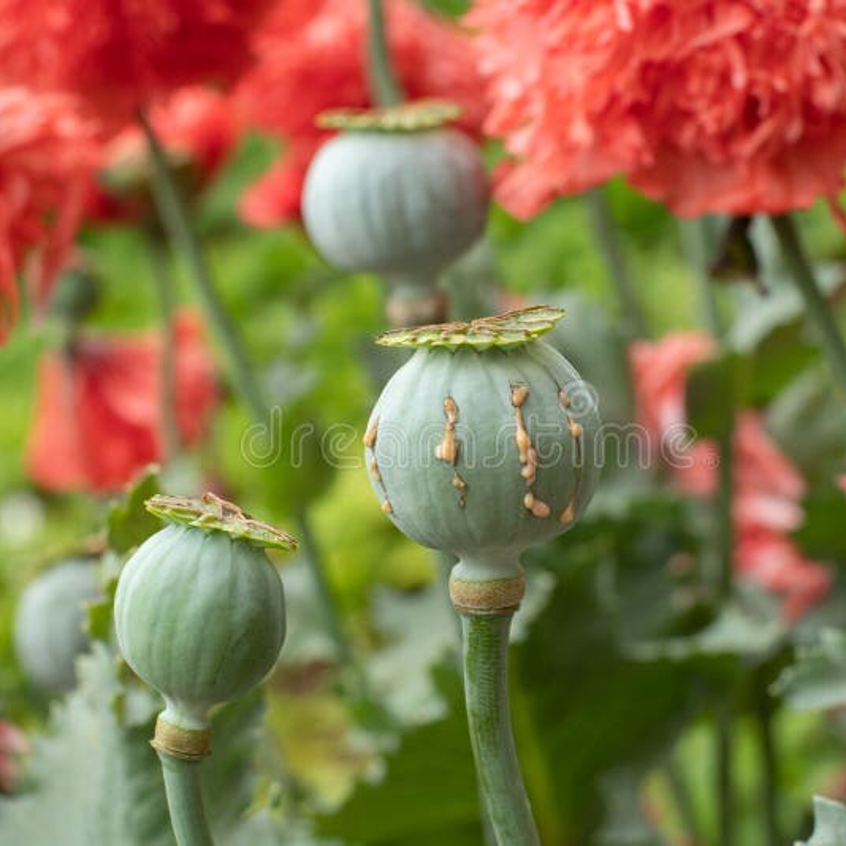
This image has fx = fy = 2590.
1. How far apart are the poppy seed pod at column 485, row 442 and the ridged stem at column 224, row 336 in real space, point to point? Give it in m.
around 0.291 m
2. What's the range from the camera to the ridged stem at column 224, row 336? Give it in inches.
around 28.9 in
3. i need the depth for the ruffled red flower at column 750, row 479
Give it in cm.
around 85.5 cm
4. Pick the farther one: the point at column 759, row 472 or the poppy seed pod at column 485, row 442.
the point at column 759, row 472
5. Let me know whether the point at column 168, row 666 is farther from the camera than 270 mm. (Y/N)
Y
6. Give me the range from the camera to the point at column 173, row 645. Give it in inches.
around 18.2 in
